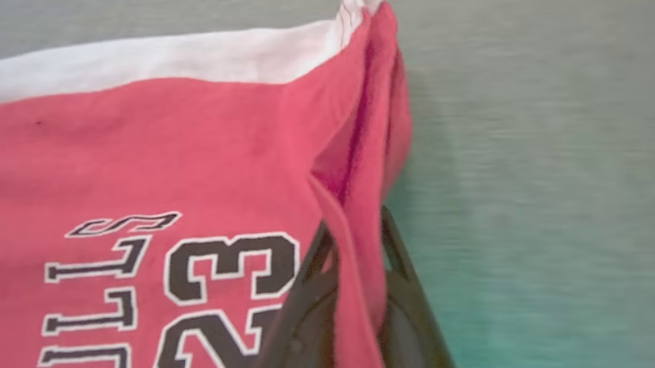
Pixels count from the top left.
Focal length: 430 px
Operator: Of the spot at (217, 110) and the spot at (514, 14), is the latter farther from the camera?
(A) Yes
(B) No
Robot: (A) Yes
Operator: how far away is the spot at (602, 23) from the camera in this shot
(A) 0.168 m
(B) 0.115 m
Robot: (A) 0.168 m
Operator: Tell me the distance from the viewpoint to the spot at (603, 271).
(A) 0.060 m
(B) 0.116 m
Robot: (B) 0.116 m
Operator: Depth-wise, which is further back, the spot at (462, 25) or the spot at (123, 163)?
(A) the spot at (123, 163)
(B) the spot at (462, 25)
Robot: (B) the spot at (462, 25)
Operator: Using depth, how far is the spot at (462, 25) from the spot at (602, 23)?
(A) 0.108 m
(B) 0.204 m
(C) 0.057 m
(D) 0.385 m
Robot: (C) 0.057 m
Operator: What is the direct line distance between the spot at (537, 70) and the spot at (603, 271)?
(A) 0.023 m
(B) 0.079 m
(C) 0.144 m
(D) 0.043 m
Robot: (B) 0.079 m
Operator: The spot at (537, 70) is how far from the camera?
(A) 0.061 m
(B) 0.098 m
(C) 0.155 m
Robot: (C) 0.155 m
